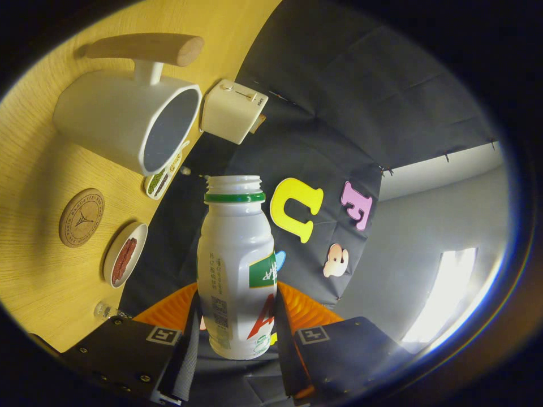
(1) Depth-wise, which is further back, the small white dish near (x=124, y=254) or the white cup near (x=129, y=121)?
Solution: the small white dish
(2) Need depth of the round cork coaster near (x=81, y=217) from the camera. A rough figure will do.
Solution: 13 cm
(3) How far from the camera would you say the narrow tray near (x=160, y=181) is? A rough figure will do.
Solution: 38 cm
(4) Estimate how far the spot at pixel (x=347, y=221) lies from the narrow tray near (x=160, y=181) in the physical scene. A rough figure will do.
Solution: 93 cm
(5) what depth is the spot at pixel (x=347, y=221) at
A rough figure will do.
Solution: 98 cm
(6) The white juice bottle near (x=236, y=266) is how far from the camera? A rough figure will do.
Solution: 9 cm
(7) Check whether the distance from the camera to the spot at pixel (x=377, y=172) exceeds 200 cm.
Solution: no
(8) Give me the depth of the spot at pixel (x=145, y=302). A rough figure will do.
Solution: 57 cm
